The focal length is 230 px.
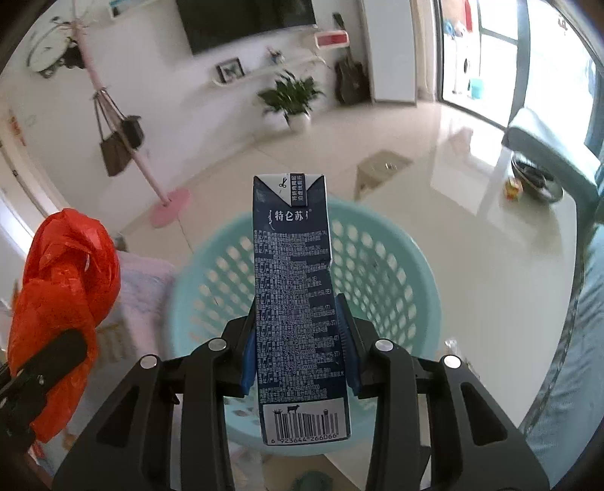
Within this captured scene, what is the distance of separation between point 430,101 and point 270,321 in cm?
291.3

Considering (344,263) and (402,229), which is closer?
(344,263)

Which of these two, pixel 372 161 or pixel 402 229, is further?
pixel 372 161

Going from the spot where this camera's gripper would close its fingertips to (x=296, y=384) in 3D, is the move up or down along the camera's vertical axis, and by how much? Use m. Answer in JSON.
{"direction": "down", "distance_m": 0.022}

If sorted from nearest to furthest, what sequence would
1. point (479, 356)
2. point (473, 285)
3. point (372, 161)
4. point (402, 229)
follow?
1. point (479, 356)
2. point (473, 285)
3. point (402, 229)
4. point (372, 161)

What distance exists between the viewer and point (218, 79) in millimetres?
1296

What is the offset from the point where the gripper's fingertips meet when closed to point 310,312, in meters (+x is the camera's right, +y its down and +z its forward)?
(0.003, -0.007, -0.028)

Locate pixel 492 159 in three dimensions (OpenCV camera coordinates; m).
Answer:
(0.753, -0.340, 0.639)

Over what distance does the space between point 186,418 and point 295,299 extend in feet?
0.225

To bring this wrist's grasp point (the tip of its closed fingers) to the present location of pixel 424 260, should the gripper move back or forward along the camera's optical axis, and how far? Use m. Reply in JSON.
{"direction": "forward", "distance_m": 0.074}

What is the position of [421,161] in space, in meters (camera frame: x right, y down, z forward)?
(0.399, -0.282, 0.669)

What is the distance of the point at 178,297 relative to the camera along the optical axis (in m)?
0.229

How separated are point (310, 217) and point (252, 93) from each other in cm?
187.9

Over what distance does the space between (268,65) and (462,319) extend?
6.538ft

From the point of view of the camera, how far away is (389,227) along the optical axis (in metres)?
0.233

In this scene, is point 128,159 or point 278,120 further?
point 278,120

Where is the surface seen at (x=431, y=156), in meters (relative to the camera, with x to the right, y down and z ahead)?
(0.454, -0.311, 0.683)

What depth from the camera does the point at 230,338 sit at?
8.8 cm

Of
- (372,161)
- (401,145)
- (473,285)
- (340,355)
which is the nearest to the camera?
(340,355)

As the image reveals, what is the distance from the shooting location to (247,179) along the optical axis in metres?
1.480

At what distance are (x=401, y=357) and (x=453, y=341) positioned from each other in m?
0.375

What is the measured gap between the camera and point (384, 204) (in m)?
0.573

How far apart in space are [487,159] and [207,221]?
144.9 centimetres

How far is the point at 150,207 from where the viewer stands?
153.9 centimetres

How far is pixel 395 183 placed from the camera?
0.616 metres

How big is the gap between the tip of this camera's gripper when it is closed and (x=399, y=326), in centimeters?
14.8

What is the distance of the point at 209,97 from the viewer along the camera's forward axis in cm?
135.4
